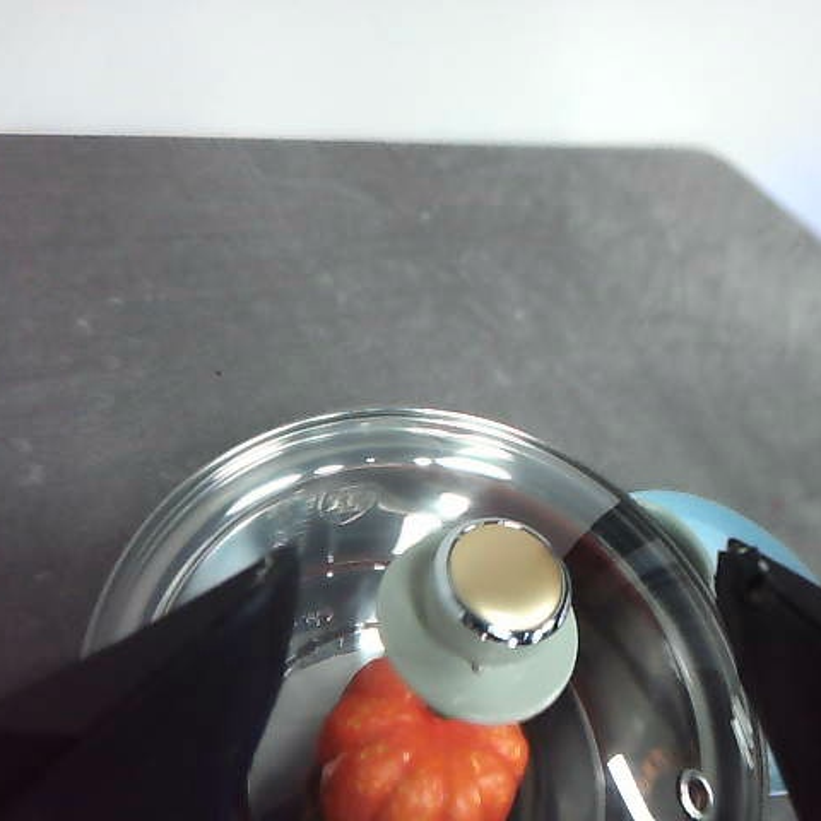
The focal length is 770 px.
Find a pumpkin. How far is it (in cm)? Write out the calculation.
Position in the image: (421, 760)
Endpoints: (318, 739), (524, 739)
Size in the image = 524 − 318 = 206 px
Physical size ≈ 7.9 cm
Depth = focal length × physical size ÷ size in the image = 770 × 7.9 ÷ 206 = 29.5 cm
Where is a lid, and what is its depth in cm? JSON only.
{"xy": [414, 584], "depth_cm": 24.9}
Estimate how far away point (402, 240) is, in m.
0.693
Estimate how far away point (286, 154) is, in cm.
72.3
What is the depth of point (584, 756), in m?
0.331
